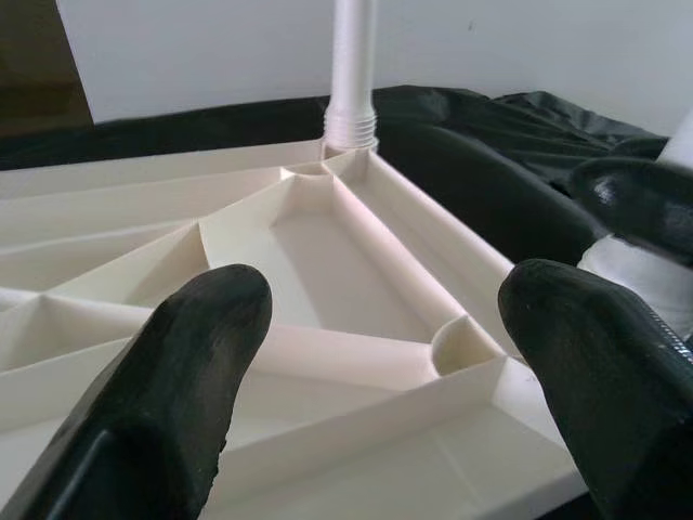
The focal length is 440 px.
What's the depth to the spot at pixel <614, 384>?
about 6.5 cm
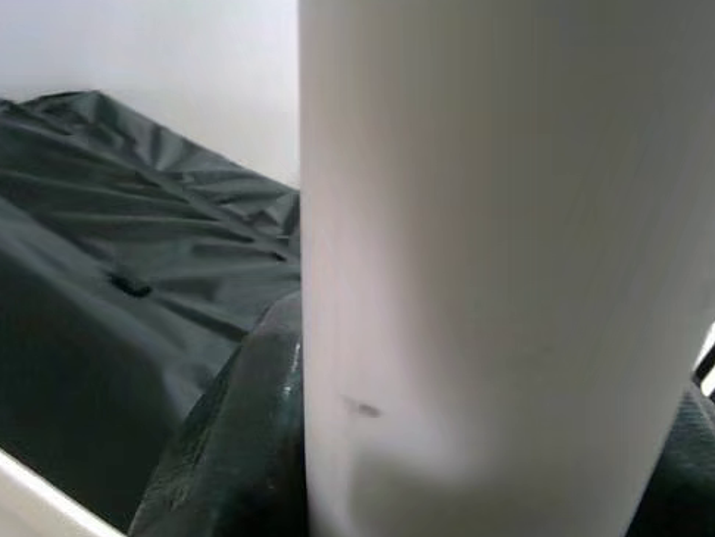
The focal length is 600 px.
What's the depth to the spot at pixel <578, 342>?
about 5.5 cm
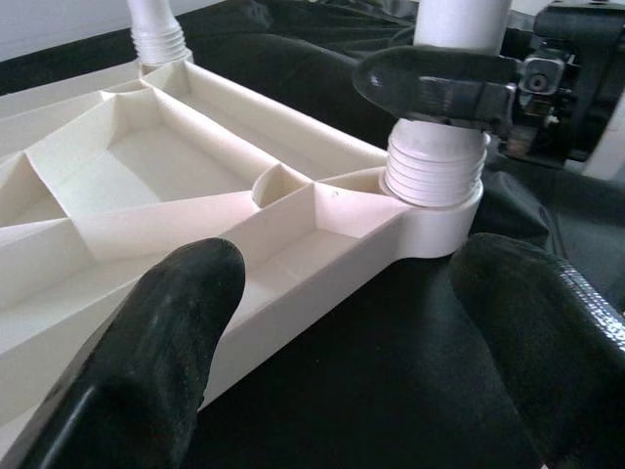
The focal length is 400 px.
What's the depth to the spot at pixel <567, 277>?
about 6.9 cm
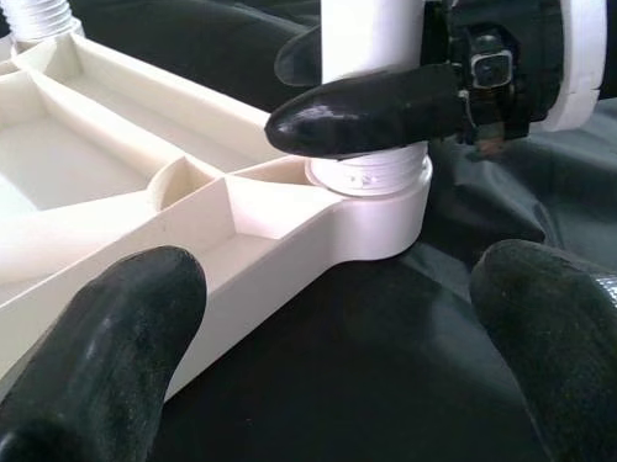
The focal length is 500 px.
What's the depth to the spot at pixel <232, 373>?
about 19.4 cm
